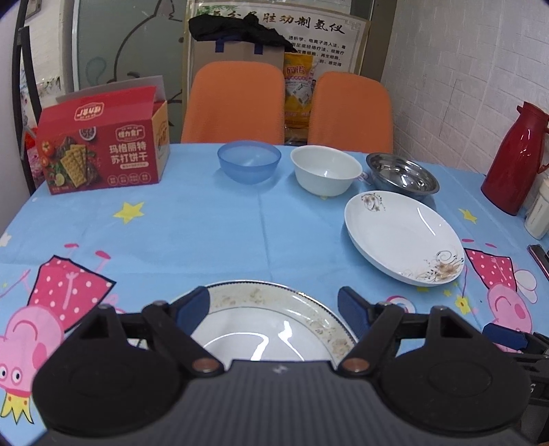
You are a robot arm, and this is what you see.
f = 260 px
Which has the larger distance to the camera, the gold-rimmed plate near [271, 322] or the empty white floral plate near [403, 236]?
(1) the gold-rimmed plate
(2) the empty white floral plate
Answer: (2) the empty white floral plate
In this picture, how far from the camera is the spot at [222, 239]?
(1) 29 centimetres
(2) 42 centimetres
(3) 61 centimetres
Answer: (1) 29 centimetres
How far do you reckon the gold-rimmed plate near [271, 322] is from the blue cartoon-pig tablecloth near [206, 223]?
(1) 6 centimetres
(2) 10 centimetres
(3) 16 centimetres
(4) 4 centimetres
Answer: (3) 16 centimetres
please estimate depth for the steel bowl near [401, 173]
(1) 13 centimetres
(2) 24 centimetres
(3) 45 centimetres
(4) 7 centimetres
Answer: (3) 45 centimetres
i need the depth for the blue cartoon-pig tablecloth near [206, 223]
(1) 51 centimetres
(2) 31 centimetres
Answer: (2) 31 centimetres
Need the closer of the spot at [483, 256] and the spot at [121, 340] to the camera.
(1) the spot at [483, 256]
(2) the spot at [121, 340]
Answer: (2) the spot at [121, 340]
